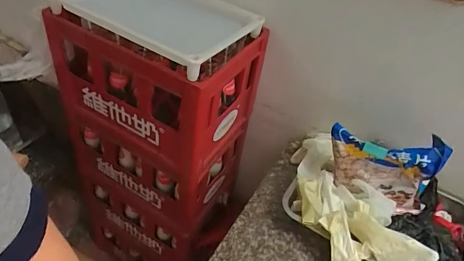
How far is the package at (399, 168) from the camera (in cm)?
69.7
